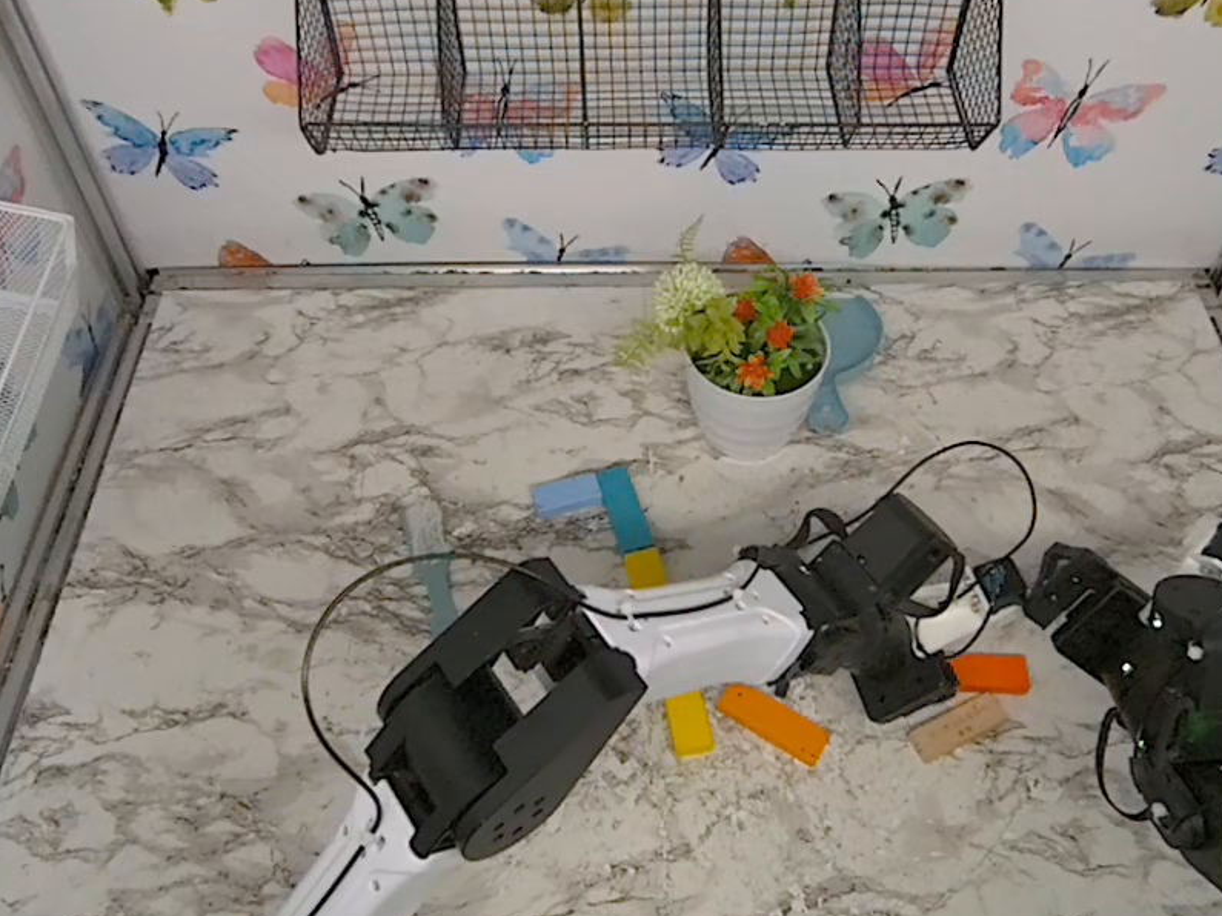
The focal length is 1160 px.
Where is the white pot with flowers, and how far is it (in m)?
(752, 349), 0.989 m
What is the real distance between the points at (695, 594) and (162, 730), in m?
0.510
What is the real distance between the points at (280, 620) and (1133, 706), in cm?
66.5
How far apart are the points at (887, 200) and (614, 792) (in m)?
0.665
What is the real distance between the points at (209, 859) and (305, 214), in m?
0.642
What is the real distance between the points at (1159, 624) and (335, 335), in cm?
81.7
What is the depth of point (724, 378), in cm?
100.5
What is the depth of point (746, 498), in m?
1.059
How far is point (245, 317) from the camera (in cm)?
121.3
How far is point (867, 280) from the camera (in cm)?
125.9
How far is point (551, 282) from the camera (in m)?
1.270
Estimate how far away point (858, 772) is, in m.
0.902
